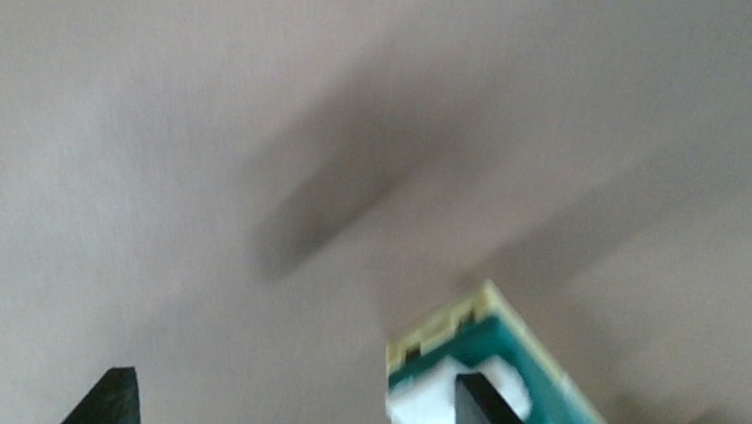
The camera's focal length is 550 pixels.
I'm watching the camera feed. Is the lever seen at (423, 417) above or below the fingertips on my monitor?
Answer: below
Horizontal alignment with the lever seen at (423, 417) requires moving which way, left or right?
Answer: right
